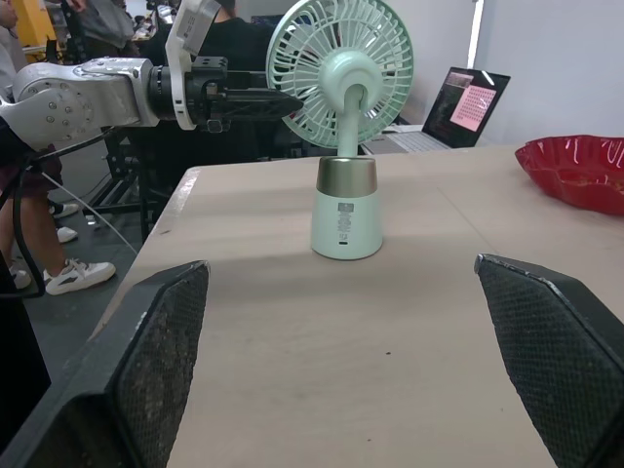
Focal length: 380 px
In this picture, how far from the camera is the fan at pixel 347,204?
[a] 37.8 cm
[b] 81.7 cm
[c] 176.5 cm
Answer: [a] 37.8 cm
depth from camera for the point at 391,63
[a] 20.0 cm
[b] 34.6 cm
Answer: [b] 34.6 cm
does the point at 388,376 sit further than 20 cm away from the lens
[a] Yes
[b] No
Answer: [a] Yes
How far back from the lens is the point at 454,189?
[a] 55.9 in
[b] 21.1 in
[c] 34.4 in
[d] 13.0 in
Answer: [b] 21.1 in
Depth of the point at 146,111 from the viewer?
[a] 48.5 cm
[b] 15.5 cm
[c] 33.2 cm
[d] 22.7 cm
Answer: [c] 33.2 cm
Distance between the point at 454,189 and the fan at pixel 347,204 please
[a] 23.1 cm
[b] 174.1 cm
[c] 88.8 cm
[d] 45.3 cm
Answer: [a] 23.1 cm
